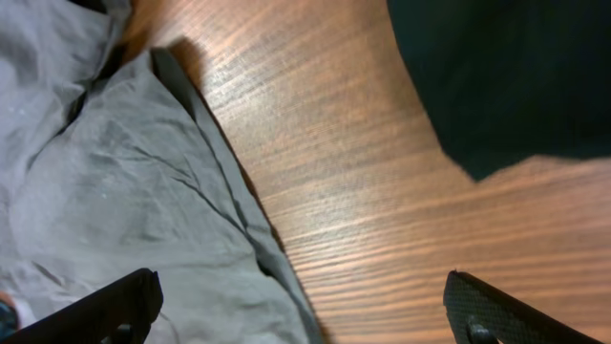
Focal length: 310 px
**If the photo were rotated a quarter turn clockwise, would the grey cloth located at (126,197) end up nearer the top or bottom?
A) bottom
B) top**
B)

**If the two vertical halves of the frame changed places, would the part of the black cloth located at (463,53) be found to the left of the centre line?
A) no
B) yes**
B)

